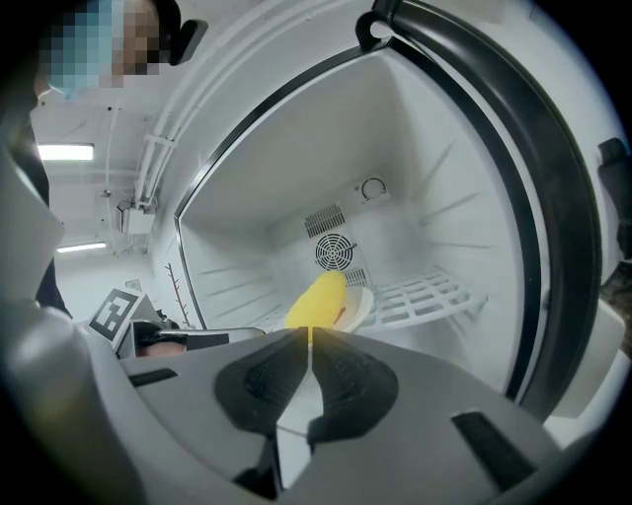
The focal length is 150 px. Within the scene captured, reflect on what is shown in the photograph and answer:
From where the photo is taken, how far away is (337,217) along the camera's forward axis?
1.004ft

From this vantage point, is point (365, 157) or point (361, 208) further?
point (361, 208)

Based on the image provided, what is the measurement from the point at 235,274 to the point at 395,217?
0.338 meters

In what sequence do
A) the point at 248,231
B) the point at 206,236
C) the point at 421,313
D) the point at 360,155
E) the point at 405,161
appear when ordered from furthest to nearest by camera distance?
the point at 248,231 → the point at 206,236 → the point at 360,155 → the point at 405,161 → the point at 421,313

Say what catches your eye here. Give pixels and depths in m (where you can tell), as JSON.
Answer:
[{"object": "plate", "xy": [361, 306]}, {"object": "fridge", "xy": [444, 197], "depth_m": 0.117}, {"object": "corn", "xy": [318, 299]}]

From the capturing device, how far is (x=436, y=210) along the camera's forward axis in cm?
14.5

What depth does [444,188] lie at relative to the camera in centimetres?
11.0

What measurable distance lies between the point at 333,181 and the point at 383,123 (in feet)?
0.477

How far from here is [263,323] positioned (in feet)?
0.897

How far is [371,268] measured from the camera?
0.942 ft

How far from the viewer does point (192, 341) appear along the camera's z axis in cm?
9.8

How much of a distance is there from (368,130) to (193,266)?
0.343 m

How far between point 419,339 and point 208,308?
1.344 ft

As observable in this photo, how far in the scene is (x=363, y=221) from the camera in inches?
11.18

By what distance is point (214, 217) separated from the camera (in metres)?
0.252

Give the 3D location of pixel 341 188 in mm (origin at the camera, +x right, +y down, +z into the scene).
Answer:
(59, -136, 293)

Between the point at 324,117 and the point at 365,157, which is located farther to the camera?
the point at 365,157

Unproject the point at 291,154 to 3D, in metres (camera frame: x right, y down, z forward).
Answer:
(-0.028, -0.132, 0.175)
